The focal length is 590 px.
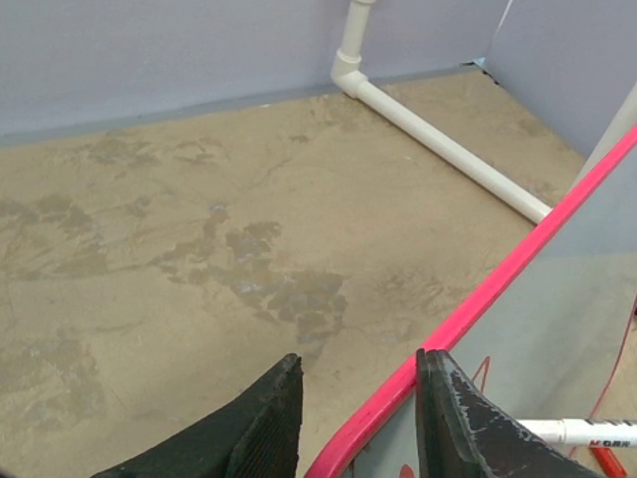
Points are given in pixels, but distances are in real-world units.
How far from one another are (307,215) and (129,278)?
0.186 meters

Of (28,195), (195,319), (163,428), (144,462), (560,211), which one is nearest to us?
(144,462)

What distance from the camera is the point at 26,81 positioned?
1.991 feet

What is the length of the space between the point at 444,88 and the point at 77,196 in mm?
546

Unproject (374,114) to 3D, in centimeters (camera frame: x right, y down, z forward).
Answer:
(7.6, -16.4, 78.0)

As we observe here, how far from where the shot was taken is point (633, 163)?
279mm

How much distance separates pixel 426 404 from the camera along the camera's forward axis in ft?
0.408

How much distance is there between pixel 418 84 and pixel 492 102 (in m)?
0.123

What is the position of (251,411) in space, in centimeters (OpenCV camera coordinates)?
(-1.1, 3.0, 10.3)

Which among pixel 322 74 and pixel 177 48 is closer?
pixel 177 48

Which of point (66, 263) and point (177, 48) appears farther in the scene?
point (177, 48)

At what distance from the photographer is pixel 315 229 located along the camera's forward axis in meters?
0.604

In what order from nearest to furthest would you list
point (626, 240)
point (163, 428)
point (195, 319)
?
point (626, 240) < point (163, 428) < point (195, 319)

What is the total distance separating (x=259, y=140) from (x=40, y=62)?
221mm

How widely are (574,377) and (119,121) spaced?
54.4 centimetres

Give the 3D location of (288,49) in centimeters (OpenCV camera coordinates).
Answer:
(-3.5, -23.6, 75.9)

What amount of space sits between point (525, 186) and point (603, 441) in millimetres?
591

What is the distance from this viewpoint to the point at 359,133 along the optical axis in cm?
74.2

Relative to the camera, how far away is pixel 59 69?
61.6cm

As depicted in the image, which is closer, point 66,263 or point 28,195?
point 66,263

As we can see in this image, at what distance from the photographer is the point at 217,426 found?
0.097m

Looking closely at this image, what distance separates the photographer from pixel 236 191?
61.8cm

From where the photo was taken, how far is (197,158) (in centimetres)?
63.9
